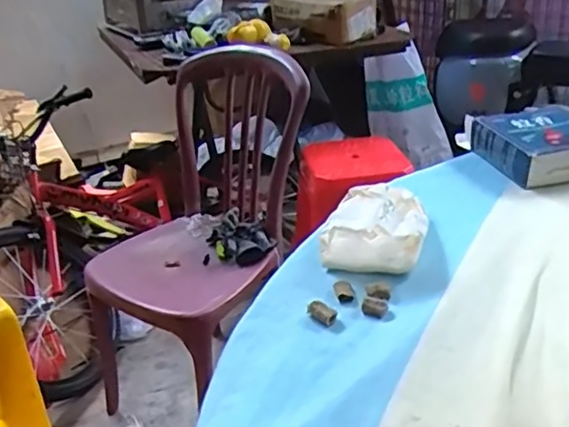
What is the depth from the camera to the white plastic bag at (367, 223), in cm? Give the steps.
Opposite edges: (320, 228), (428, 228)
Physical size parallel to the image plane ~ 11.9 cm
Apparent size = 428 - 320 = 108 px
Focal length ~ 600 px
Depth = focal length * physical size / apparent size = 600 * 11.9 / 108 = 66.1 cm
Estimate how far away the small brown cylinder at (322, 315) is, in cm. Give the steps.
Opposite edges: (308, 304), (335, 321)
Physical size parallel to the image plane ~ 3.0 cm
Apparent size = sqrt((335 - 308)**2 + (321 - 304)**2) = 32 px
Depth = focal length * physical size / apparent size = 600 * 3.0 / 32 = 56.2 cm
